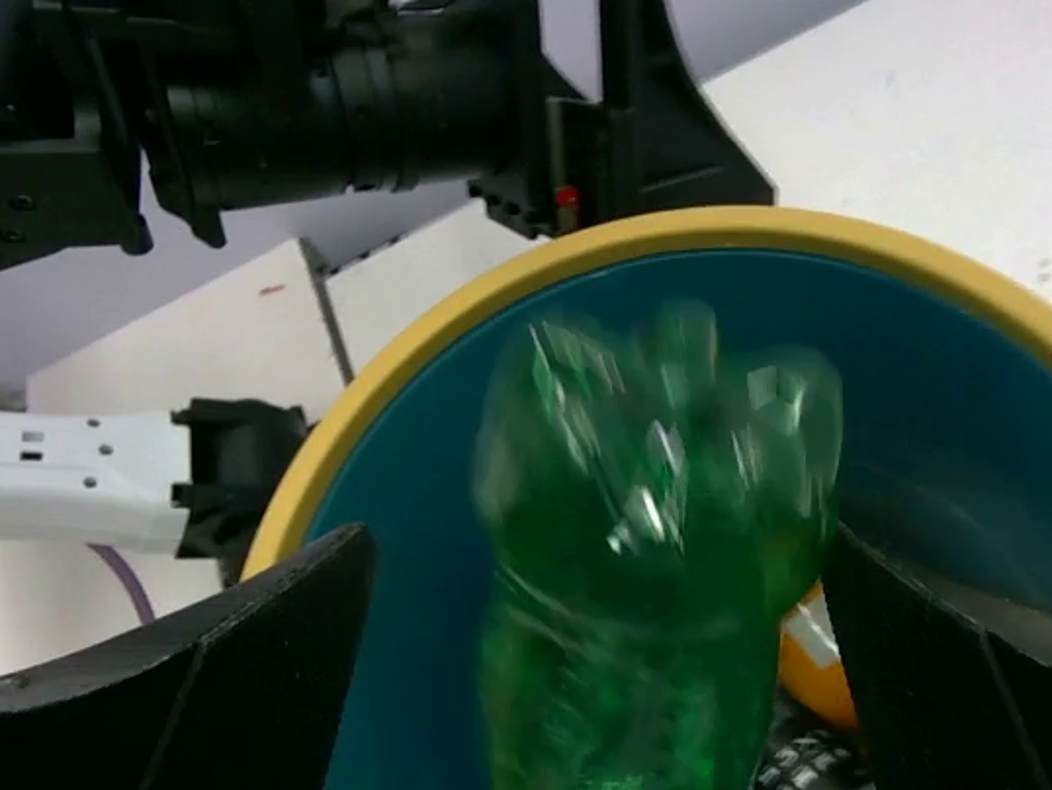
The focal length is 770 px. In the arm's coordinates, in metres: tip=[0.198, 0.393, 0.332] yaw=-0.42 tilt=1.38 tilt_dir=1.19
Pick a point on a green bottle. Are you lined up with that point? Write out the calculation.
Green bottle: pixel (648, 532)
Where the gripper would land, going straight down: (597, 519)
Offset right in the picture ≈ 0.011 m
Offset up in the picture ≈ -0.007 m
Picture right, in the arm's axes = (cos(yaw), sin(yaw)) = (cos(-0.42), sin(-0.42)) = (0.913, -0.408)
Picture up, in the arm's axes = (-sin(yaw), cos(yaw)) = (0.408, 0.913)
Move = offset right * picture right + offset up * picture up = 0.011 * (0.913, -0.408) + (-0.007) * (0.408, 0.913) = (0.007, -0.011) m
New position = tip + move = (0.198, 0.393) + (0.007, -0.011) = (0.205, 0.382) m
Length of the move = sqrt(0.007^2 + (-0.011)^2) = 0.013 m
Lined up (within 0.02 m)? 0.013 < 0.02, so yes
